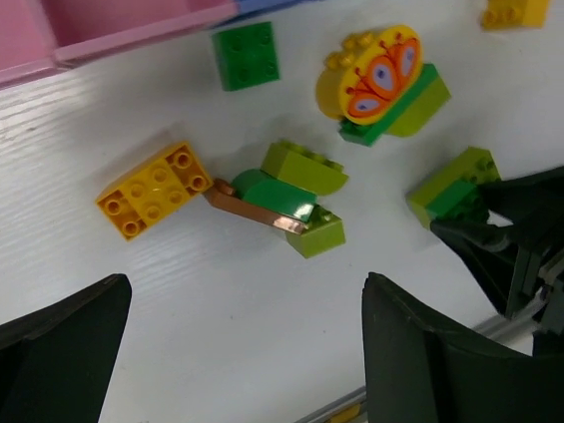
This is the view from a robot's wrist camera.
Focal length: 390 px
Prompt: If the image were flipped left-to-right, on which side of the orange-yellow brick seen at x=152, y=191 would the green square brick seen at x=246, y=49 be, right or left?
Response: left

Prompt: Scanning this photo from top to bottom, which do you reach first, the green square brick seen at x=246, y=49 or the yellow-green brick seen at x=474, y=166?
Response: the green square brick

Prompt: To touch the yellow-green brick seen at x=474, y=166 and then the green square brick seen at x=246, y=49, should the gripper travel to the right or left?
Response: left

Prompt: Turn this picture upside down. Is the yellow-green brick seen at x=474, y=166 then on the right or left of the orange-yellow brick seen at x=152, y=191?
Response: left

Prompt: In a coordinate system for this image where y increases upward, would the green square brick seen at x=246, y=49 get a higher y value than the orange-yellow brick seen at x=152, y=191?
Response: yes

